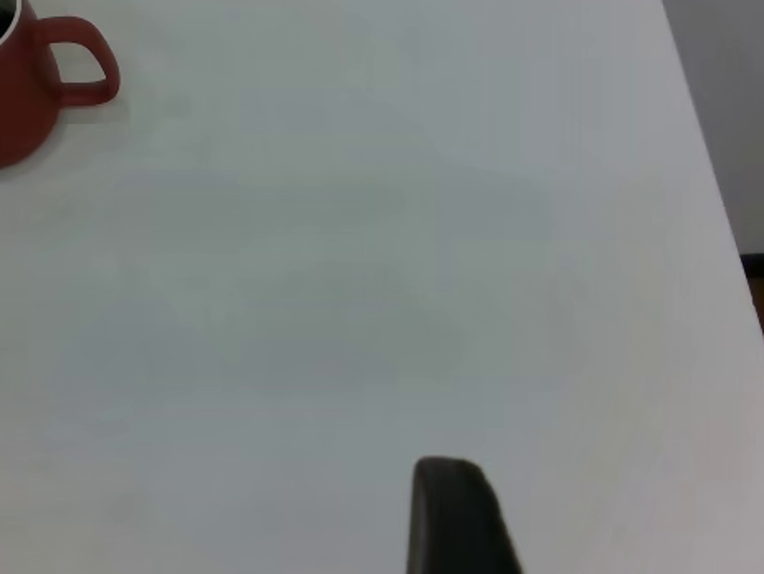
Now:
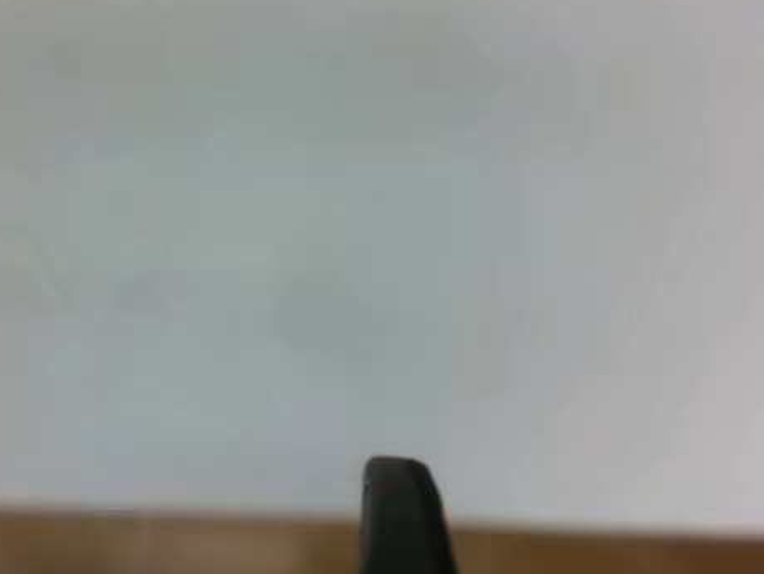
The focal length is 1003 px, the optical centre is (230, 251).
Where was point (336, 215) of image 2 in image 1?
[290, 426]
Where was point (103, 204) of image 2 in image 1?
[72, 430]
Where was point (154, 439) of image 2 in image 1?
out of view
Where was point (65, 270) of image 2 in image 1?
[37, 495]
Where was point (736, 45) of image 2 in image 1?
[629, 255]
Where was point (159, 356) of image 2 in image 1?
[130, 573]
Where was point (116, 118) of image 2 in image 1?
[83, 351]
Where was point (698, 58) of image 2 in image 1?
[597, 269]
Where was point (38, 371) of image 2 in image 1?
out of view
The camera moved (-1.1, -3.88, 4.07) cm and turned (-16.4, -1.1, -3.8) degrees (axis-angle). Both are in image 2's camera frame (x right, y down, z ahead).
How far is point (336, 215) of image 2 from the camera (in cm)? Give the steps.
Same point in image 1: (290, 426)
Lens distortion: small
With the camera's turn undone = (290, 426) rotated by (16.4, 1.1, 3.8) degrees = (307, 141)
Shift in y = 141 - 215 = -74 px
Pixels from centre = 141 - 251 = -110 px
Depth = (focal length · move down - pixels from centre · move ahead) / shift = (1003 · (-3.88) - (-110) · 4.07) / (-74) = (-3891.64 - (-447.7)) / (-74) = -3443.94 / (-74) = 46.5 cm
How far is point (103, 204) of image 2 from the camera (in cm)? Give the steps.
Same point in image 1: (72, 430)
Lens distortion: small
With the camera's turn undone = (72, 430) rotated by (16.4, 1.1, 3.8) degrees = (91, 131)
Shift in y = 131 - 204 = -73 px
Pixels from centre = 131 - 251 = -120 px
Depth = (focal length · move down - pixels from centre · move ahead) / shift = (1003 · (-3.88) - (-120) · 4.07) / (-73) = (-3891.64 - (-488.4)) / (-73) = -3403.24 / (-73) = 46.6 cm
